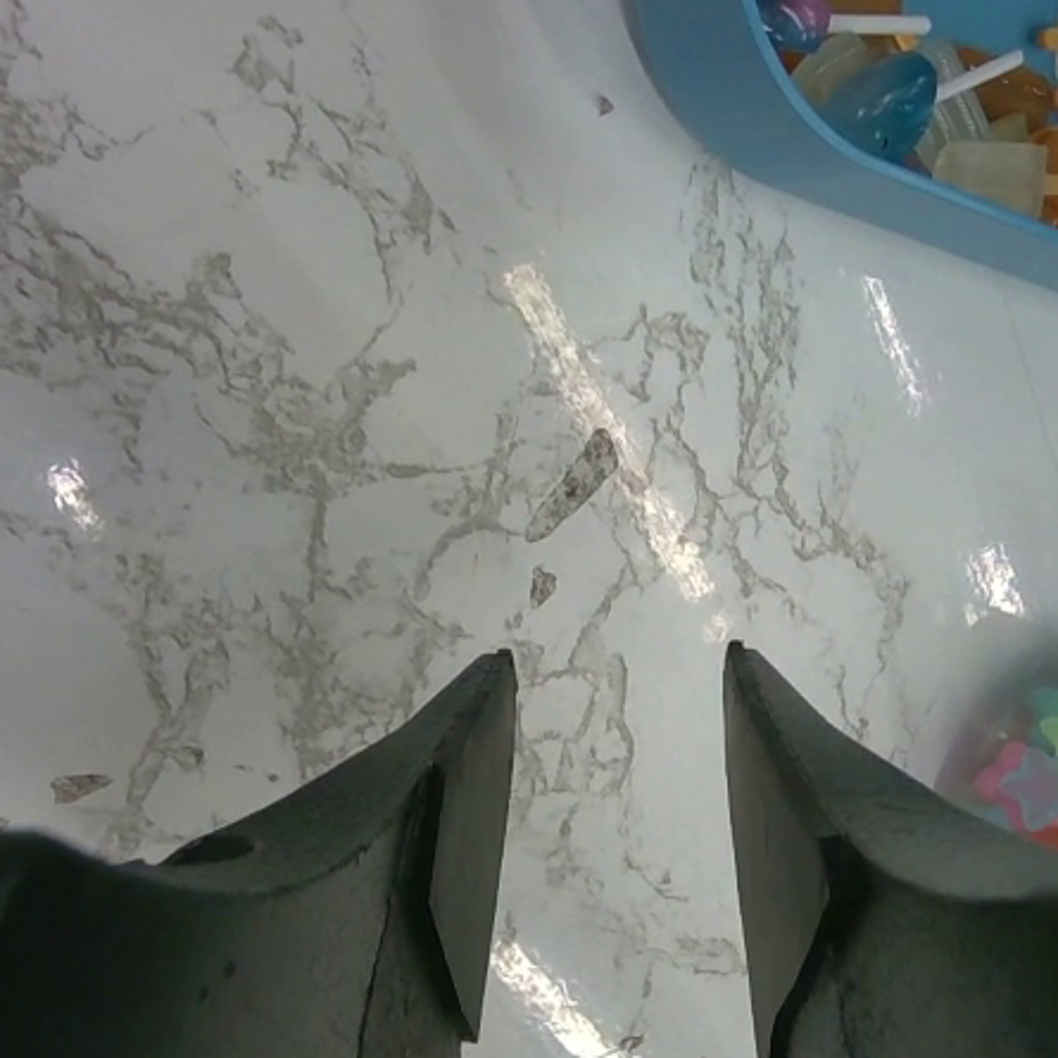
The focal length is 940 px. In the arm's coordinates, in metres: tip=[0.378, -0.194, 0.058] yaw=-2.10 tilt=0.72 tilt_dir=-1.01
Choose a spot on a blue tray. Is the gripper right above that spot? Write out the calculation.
Blue tray: pixel (712, 60)
Going straight down, the gripper lands at: (533, 595)
Offset right in the image ≈ 0.022 m
Offset up in the image ≈ 0.095 m
Image right, in the arm's axes = (cos(yaw), sin(yaw)) = (cos(-2.10), sin(-2.10)) = (-0.505, -0.863)
Image up, in the arm's axes = (-sin(yaw), cos(yaw)) = (0.863, -0.505)
Move = offset right · image right + offset up · image up = 0.022 · (-0.505, -0.863) + 0.095 · (0.863, -0.505) = (0.071, -0.067) m
Target = tip + move = (0.378, -0.194) + (0.071, -0.067) = (0.449, -0.261) m
Distance to move = √(0.071² + (-0.067)²) = 0.098 m
Lined up (within 0.02 m)? 0.098 ≥ 0.02, so no
